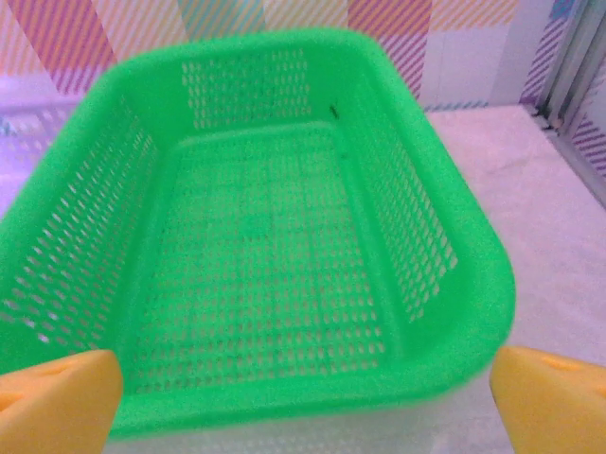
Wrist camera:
<question>What is the depth value of the surface at (386, 119)?</question>
<answer>292mm</answer>
<question>need distance the green basket at pixel (473, 284) to the surface at (499, 150)</question>
<answer>263mm</answer>
